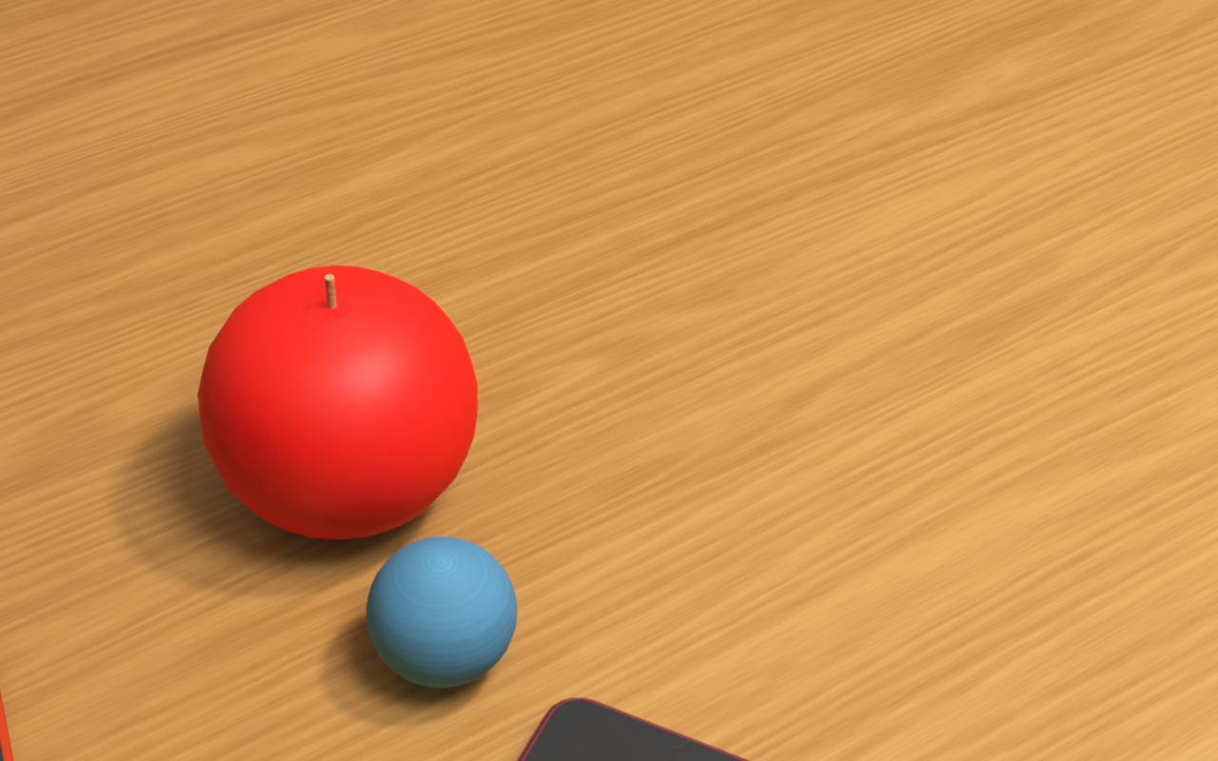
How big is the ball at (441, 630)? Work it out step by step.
Real span ≈ 3.9 cm
Edge pixels: (441, 536), (441, 687)
Span in pixels = 687 - 536 = 151 px
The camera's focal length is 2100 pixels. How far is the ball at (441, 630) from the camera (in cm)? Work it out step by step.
Depth = focal length * real span / span in pixels = 2100 * 3.9 / 151 = 54.2 cm
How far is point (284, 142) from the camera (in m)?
0.732
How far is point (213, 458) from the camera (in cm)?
57.3
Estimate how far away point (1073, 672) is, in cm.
57.1
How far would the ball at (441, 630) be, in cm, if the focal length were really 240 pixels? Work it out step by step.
Depth = focal length * real span / span in pixels = 240 * 3.9 / 151 = 6.2 cm
